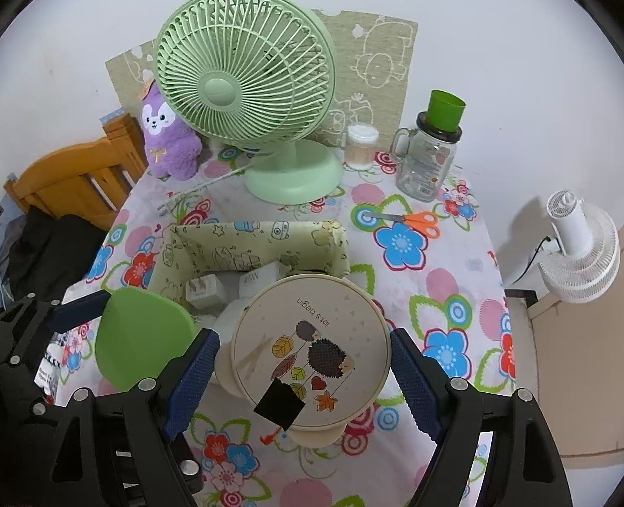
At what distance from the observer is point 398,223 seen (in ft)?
1.235

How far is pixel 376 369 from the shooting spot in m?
0.101

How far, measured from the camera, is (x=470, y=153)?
0.449 m

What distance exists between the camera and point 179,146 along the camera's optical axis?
0.388 m

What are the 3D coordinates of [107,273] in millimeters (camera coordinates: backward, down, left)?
(-330, 30, 352)

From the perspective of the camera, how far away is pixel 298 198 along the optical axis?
0.394 metres

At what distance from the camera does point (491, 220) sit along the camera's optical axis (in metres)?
0.607

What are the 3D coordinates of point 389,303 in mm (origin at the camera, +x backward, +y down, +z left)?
(-306, 62, -99)

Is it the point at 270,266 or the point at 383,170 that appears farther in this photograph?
the point at 383,170

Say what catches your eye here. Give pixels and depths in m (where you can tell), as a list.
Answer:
- white fan (580, 251)
- green case (141, 337): 0.124 m

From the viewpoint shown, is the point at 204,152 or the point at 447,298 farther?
the point at 204,152

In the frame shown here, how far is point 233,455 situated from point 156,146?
501mm

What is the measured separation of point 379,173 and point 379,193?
2.16 inches

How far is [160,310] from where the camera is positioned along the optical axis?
131 millimetres

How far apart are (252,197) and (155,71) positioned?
25.8 centimetres

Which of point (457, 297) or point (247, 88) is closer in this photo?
point (247, 88)

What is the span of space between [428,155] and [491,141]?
257mm

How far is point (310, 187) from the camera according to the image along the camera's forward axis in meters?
0.398
